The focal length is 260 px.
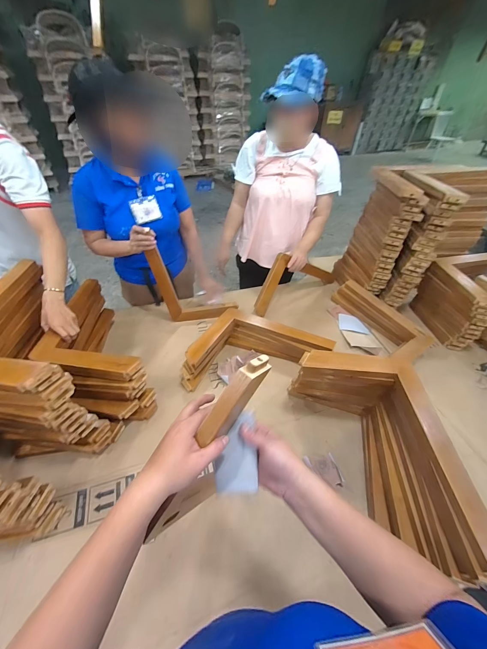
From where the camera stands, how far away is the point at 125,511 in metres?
0.313

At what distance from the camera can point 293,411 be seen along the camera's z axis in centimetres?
90.8

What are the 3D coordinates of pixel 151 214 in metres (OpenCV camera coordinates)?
(-0.346, -0.417, 0.988)

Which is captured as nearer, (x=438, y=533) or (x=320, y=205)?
(x=438, y=533)

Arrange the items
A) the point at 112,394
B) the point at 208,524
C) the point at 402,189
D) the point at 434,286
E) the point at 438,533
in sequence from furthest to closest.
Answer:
the point at 434,286
the point at 402,189
the point at 112,394
the point at 208,524
the point at 438,533

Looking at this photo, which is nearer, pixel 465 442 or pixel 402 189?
pixel 465 442

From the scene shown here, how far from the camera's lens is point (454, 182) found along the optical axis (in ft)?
3.831

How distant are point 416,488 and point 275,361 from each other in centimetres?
57.6

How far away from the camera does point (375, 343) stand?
116.3 centimetres

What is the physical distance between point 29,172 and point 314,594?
1.395 metres

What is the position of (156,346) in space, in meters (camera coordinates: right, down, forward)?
(-0.369, 0.093, 1.105)

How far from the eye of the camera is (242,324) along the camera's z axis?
1059 mm

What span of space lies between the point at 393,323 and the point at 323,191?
2.220 feet

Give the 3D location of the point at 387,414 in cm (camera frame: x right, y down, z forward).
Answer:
(41.8, 26.2, 75.9)

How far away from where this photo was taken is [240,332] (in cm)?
109.3

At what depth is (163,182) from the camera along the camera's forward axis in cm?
99.5

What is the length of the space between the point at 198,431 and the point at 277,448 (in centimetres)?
11.6

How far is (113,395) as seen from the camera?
0.824 meters

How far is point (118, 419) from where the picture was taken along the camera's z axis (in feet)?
2.814

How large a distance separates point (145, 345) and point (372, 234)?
1.103 m

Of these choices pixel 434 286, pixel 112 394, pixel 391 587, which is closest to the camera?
pixel 391 587

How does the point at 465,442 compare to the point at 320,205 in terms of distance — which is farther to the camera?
the point at 320,205

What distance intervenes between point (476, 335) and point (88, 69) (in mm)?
1570
